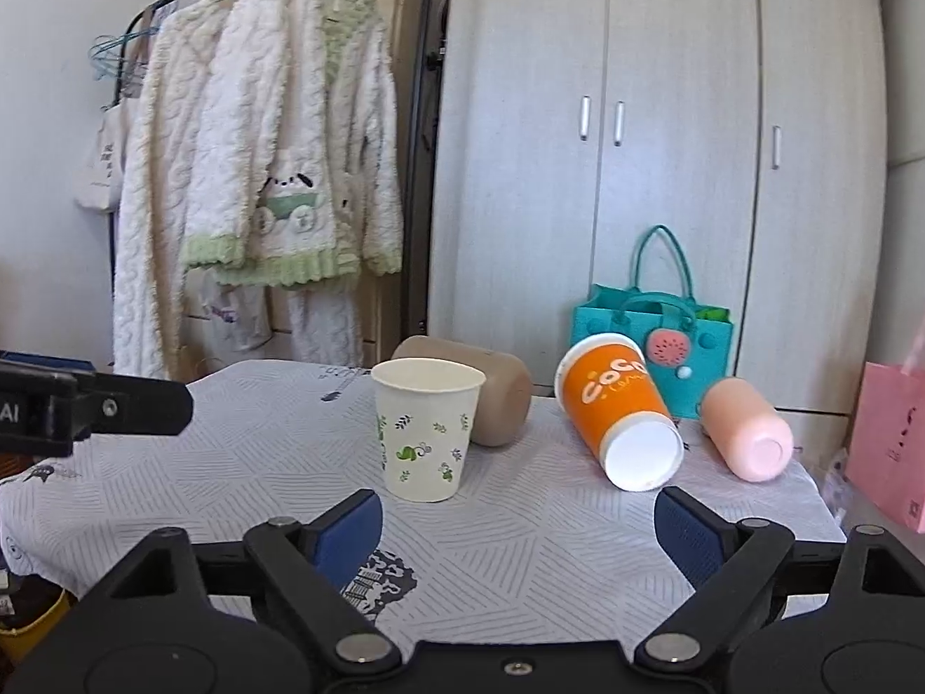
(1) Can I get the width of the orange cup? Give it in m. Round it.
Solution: 0.07
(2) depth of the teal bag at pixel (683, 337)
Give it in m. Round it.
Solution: 0.88
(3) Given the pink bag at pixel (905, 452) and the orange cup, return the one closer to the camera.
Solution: orange cup
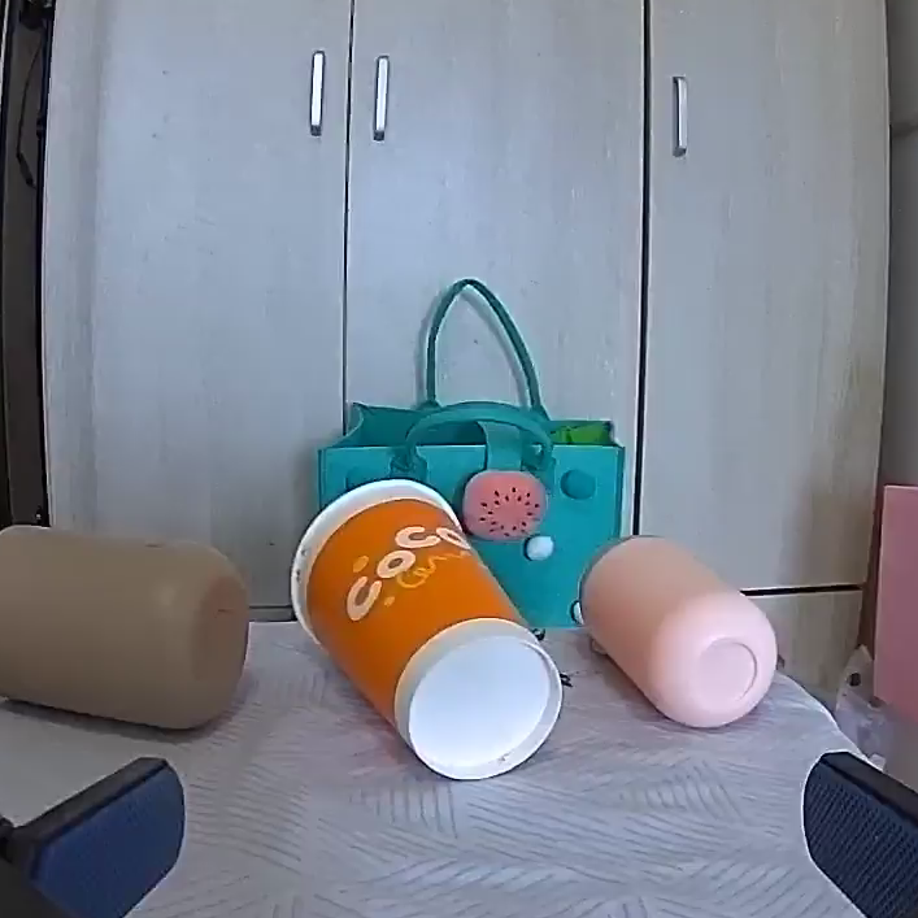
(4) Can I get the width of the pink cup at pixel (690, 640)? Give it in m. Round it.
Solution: 0.05
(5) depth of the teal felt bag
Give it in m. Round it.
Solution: 0.93
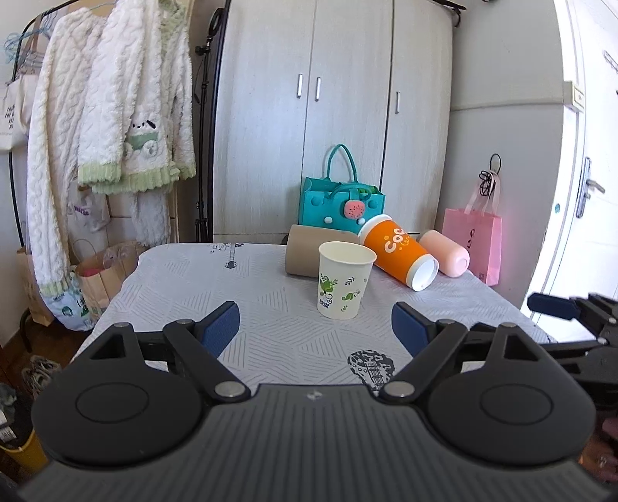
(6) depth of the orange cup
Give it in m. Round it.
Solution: 0.42
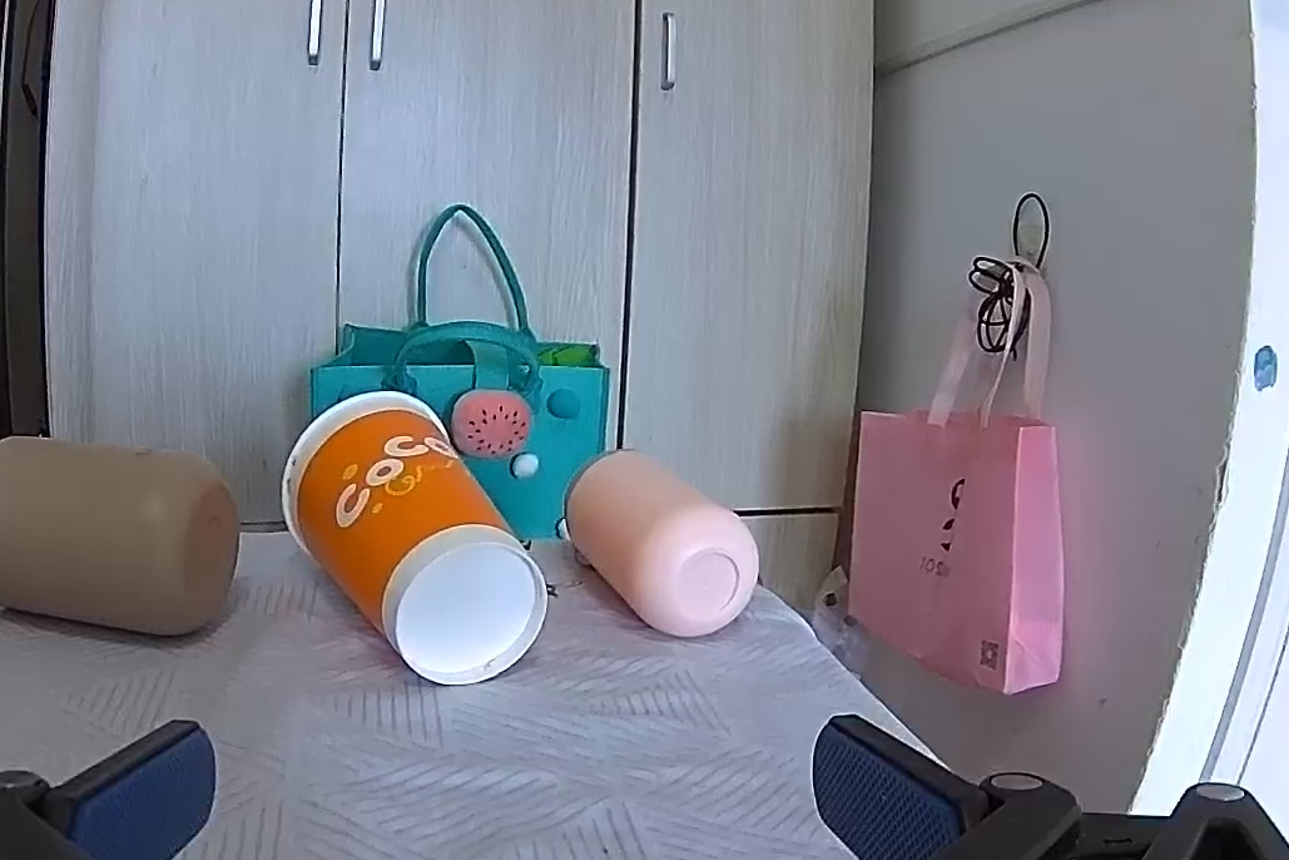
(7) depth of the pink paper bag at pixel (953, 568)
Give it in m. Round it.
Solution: 0.88
